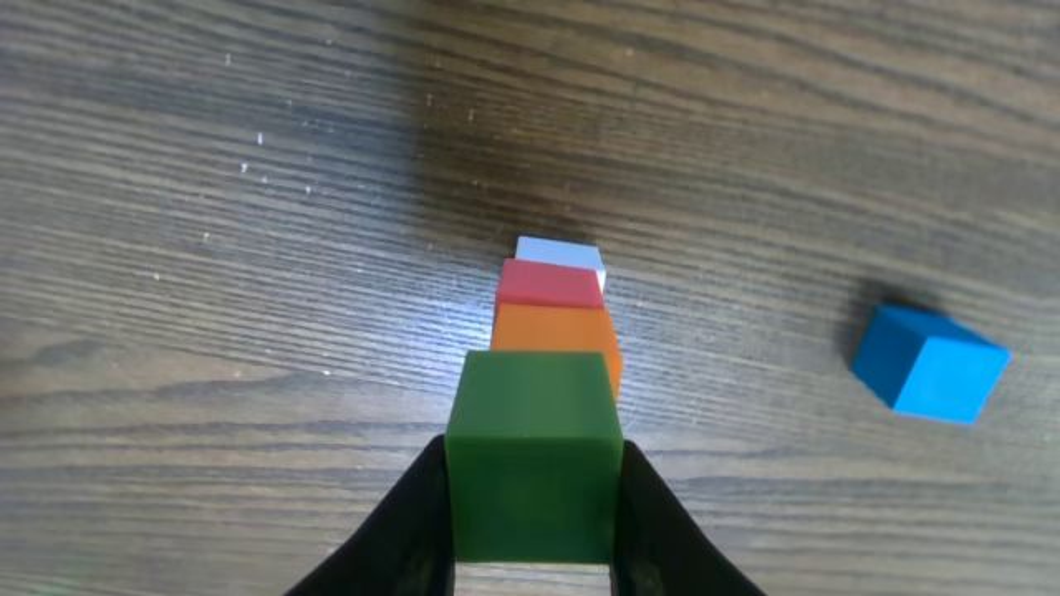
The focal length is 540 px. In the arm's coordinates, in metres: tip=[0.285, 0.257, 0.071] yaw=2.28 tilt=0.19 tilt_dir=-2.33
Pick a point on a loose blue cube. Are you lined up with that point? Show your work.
Loose blue cube: at (928, 360)
Going straight down, the gripper lands at: (529, 470)
Gap right in the image ≈ 0.116 m
Gap up in the image ≈ -0.002 m
Image right, in the arm's axes = (cos(yaw), sin(yaw)) = (cos(2.28), sin(2.28)) = (-0.651, 0.759)
Image up, in the arm's axes = (-sin(yaw), cos(yaw)) = (-0.759, -0.651)
Move = gap right × image right + gap up × image up = 0.116 × (-0.651, 0.759) + (-0.002) × (-0.759, -0.651) = (-0.074, 0.089) m
New position = tip + move = (0.285, 0.257) + (-0.074, 0.089) = (0.211, 0.346) m
Distance to move = √((-0.074)² + 0.089²) = 0.116 m
Lined up (within 0.02 m)? 0.116 ≥ 0.02, so no
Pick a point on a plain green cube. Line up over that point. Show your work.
Plain green cube: at (534, 434)
Going straight down, the gripper lands at: (529, 470)
Gap right in the image ≈ 0.001 m
Gap up in the image ≈ 0.015 m
Image right, in the arm's axes = (cos(yaw), sin(yaw)) = (cos(2.28), sin(2.28)) = (-0.651, 0.759)
Image up, in the arm's axes = (-sin(yaw), cos(yaw)) = (-0.759, -0.651)
Move = gap right × image right + gap up × image up = 0.001 × (-0.651, 0.759) + 0.015 × (-0.759, -0.651) = (-0.012, -0.009) m
New position = tip + move = (0.285, 0.257) + (-0.012, -0.009) = (0.273, 0.248) m
Distance to move = √((-0.012)² + (-0.009)²) = 0.015 m
Lined up before the move (within 0.02 m)? 0.015 < 0.02, so yes
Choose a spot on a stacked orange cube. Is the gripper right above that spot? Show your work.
Stacked orange cube: at (557, 328)
Going straight down, the gripper lands at: (529, 470)
Gap right in the image ≈ 0.006 m
Gap up in the image ≈ 0.019 m
Image right, in the arm's axes = (cos(yaw), sin(yaw)) = (cos(2.28), sin(2.28)) = (-0.651, 0.759)
Image up, in the arm's axes = (-sin(yaw), cos(yaw)) = (-0.759, -0.651)
Move = gap right × image right + gap up × image up = 0.006 × (-0.651, 0.759) + 0.019 × (-0.759, -0.651) = (-0.018, -0.008) m
New position = tip + move = (0.285, 0.257) + (-0.018, -0.008) = (0.267, 0.249) m
Distance to move = √((-0.018)² + (-0.008)²) = 0.01970 m
Lined up (within 0.02 m)? 0.01970 < 0.02, so yes
